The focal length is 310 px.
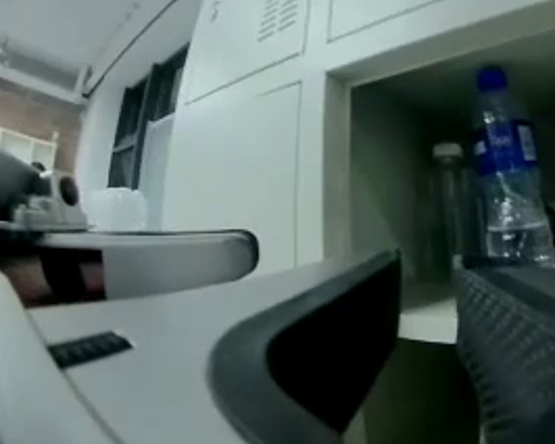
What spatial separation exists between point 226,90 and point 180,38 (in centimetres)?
256.6

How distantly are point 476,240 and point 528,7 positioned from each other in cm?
31.7

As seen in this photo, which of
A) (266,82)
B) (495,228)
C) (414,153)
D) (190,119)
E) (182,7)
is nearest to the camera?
(495,228)

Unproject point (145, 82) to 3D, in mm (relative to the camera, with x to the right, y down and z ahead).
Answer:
(-1522, -1360, 3419)

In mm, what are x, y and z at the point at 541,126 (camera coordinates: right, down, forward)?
(370, -115, 332)

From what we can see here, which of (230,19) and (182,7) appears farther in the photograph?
(182,7)

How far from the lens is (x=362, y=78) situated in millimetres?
245

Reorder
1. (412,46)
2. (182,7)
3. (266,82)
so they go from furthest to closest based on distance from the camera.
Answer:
(182,7), (266,82), (412,46)

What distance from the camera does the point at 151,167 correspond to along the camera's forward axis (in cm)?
278.5

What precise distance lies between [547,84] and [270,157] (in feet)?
1.08

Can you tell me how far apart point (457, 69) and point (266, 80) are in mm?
206

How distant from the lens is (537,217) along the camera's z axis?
218 mm

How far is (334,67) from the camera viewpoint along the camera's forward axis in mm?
245

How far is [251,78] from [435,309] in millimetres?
298

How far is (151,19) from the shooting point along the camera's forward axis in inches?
87.79

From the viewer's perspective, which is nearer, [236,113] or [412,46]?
[412,46]

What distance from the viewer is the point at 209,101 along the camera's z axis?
41.3cm

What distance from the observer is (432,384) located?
1.279ft

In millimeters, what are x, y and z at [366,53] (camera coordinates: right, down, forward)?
(62, -130, 218)

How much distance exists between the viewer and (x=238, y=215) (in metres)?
0.34

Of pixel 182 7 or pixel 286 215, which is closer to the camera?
pixel 286 215

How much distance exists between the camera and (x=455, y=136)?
38.5 centimetres
